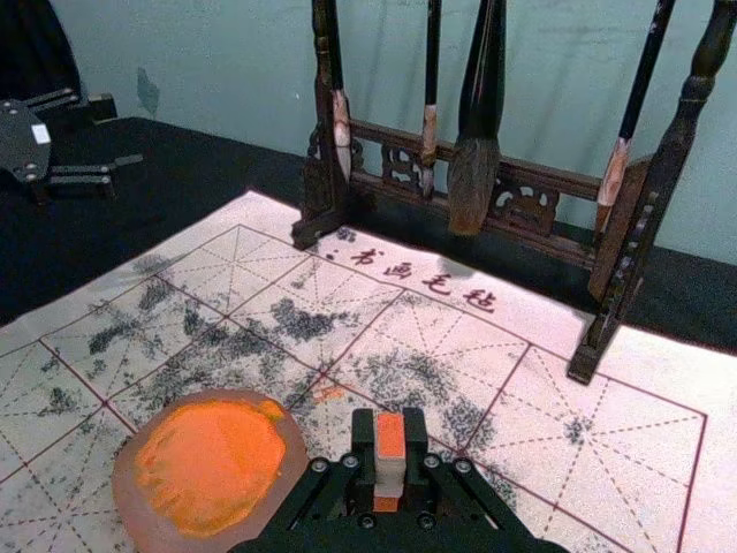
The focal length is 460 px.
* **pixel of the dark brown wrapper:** Not in this picture
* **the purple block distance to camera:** No purple block in this image
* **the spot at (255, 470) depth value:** 22.5 centimeters
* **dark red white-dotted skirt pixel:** No dark red white-dotted skirt visible
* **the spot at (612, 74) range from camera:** 33.8 centimeters
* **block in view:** Yes
